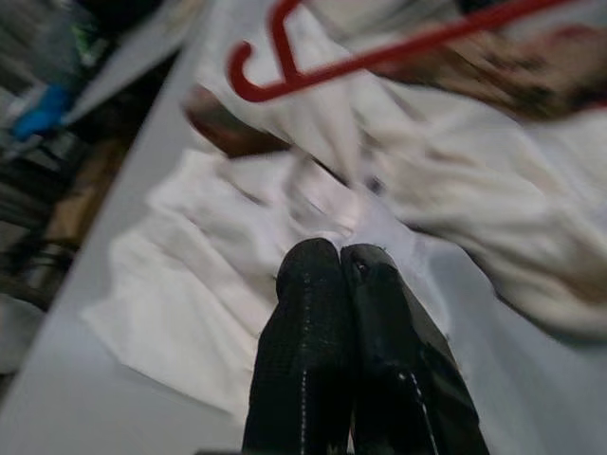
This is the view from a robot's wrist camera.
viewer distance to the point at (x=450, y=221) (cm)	22.4
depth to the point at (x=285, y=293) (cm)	7.4
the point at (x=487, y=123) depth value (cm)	24.2
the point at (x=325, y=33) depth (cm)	29.8
